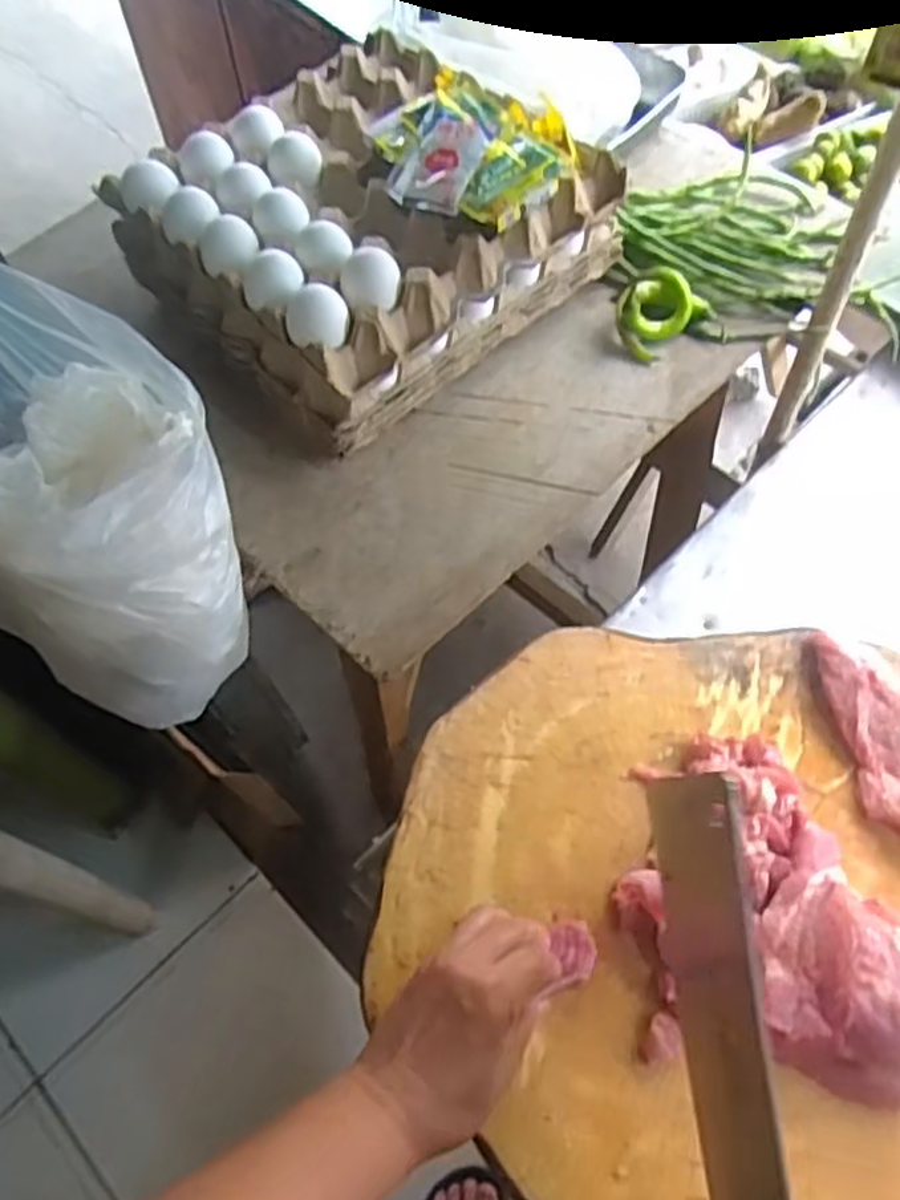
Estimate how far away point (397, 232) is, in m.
0.612
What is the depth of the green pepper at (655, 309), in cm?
69.2
